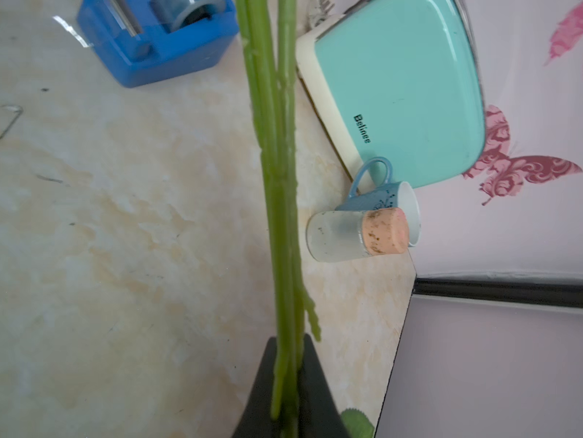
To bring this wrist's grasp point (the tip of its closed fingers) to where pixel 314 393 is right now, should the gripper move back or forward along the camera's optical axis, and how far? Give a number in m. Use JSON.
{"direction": "back", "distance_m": 0.030}

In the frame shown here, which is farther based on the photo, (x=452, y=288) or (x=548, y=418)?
(x=452, y=288)

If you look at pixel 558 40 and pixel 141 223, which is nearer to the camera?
pixel 141 223

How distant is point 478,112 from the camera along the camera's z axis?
29.5 centimetres

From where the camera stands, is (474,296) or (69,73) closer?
(69,73)

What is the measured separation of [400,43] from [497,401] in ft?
1.81

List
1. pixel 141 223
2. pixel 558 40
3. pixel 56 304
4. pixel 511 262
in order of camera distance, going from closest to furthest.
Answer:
pixel 56 304 < pixel 141 223 < pixel 558 40 < pixel 511 262

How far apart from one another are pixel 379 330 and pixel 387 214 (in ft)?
0.87

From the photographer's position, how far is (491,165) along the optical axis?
47.8 centimetres

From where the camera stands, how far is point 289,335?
7.2cm

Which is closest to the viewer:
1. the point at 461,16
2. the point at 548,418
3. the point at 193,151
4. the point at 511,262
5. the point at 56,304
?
the point at 56,304

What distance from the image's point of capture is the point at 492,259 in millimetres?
572

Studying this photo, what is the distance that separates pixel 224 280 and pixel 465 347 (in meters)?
0.54

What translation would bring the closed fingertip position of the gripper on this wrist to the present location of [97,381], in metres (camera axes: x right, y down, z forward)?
(-0.128, 0.052, 0.066)

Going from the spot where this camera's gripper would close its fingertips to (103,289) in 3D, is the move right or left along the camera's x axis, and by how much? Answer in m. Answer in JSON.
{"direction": "left", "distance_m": 0.130}

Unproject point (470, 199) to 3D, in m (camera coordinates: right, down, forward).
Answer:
(0.387, -0.041, 0.529)

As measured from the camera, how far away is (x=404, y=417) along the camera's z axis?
465 mm

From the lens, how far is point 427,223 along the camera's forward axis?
0.61m

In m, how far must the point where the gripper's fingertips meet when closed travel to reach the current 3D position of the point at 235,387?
0.17

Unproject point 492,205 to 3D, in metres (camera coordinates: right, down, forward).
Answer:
(0.422, -0.027, 0.514)

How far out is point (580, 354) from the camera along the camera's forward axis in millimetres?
429

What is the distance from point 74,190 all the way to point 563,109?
64.3 cm

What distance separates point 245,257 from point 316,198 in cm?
14.7

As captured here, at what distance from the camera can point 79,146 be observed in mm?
168

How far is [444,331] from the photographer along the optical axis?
1.830ft

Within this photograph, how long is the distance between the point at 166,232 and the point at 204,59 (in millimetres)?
156

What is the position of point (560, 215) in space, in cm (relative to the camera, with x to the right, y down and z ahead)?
(50.8, -0.7, 46.2)
